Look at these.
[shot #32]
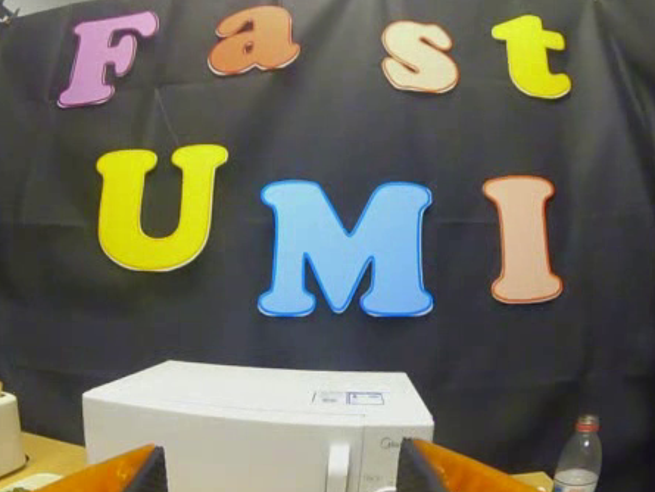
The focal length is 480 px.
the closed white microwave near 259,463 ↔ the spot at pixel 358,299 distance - 0.510 m
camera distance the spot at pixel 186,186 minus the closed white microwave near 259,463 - 0.536 m
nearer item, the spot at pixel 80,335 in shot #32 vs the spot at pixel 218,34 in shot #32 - The spot at pixel 80,335 in shot #32
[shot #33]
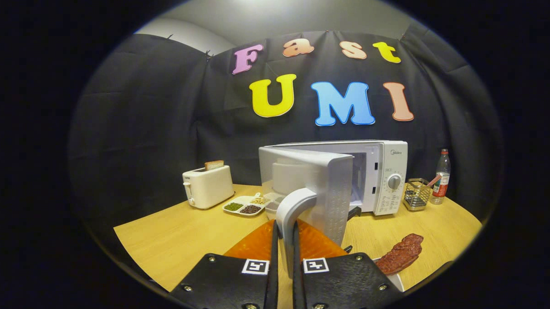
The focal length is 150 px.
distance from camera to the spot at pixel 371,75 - 0.645 m
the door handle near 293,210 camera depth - 0.124 m
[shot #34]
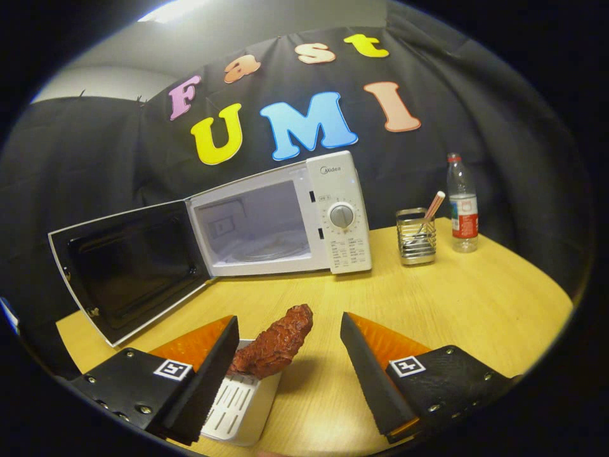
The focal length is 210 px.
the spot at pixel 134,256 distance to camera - 0.312 m
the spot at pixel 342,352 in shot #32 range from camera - 0.910 m
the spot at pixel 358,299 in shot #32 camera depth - 0.932 m
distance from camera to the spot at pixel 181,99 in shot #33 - 0.867 m
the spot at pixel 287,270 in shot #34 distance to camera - 0.405 m
